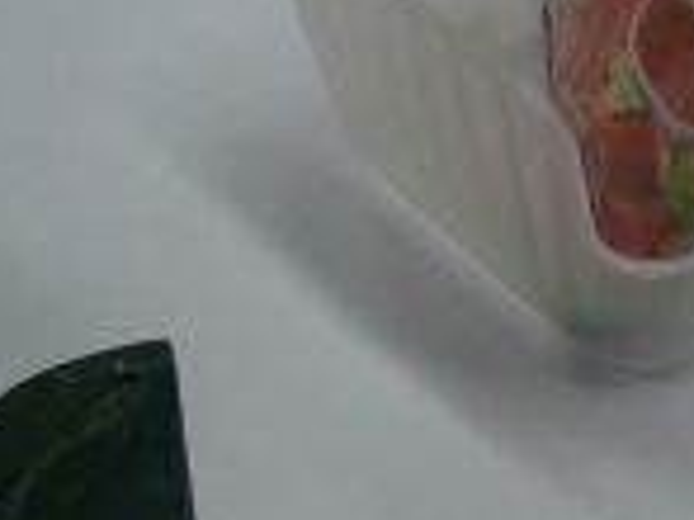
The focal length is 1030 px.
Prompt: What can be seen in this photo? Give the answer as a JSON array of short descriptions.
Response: ["pale translucent plastic container with red and green showing at its top", "dark pointed shape at the bottom left, possibly part of the gripper", "plain light grey surface"]

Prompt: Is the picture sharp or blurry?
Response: It is blurry, with soft edges and little fine detail.

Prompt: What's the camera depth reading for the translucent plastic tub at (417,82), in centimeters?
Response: 22.8 centimetres

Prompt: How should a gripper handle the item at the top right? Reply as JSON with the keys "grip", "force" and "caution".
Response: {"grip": "pinch one side wall near the rim", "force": "gentle", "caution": "keep it level, as the thin walls may flex"}

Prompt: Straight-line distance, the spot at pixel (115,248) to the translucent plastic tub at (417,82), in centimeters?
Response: 11.4 centimetres

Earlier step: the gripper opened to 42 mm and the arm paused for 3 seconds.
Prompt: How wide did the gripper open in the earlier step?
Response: 42 mm

